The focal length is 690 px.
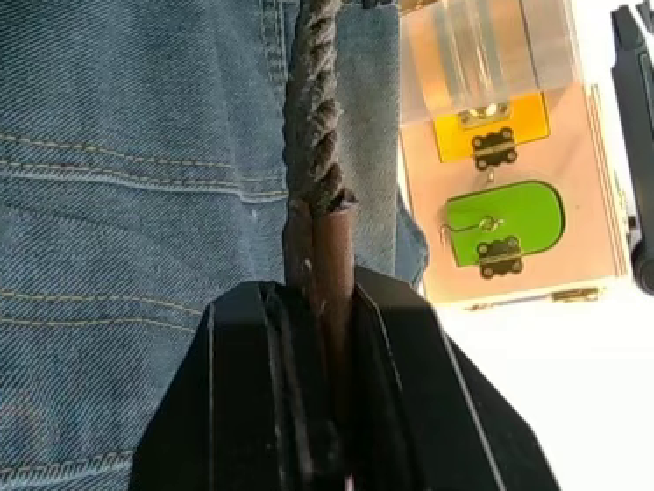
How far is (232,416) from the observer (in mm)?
64

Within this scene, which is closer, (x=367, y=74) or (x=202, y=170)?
(x=202, y=170)

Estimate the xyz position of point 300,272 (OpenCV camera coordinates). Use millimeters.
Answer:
(-3, 3, 82)

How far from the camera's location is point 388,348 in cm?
7.1

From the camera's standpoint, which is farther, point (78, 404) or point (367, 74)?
point (367, 74)

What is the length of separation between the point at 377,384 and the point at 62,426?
0.112 m

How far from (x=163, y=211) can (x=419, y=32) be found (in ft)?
0.951

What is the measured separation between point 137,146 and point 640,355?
19.33 inches

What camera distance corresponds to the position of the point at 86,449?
0.522 feet

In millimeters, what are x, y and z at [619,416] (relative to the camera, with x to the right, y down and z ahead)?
(236, 139, 570)

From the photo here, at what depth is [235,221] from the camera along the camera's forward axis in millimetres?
254

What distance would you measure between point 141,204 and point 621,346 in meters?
0.484

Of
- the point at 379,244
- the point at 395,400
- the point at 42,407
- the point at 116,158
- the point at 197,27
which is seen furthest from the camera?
the point at 379,244

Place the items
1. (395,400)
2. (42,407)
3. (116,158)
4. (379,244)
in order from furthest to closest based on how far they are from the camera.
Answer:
(379,244)
(116,158)
(42,407)
(395,400)

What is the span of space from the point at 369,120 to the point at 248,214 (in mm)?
76

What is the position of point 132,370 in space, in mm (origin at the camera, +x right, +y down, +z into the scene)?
(-53, 34, 182)

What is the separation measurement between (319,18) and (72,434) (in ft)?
0.383

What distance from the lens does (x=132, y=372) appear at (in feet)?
0.595

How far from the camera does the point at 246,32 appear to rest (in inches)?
11.27

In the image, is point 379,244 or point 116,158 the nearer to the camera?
point 116,158

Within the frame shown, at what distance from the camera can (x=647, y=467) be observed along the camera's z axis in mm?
558

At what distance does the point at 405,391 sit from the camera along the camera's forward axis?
0.067m

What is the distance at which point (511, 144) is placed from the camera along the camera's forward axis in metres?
0.498
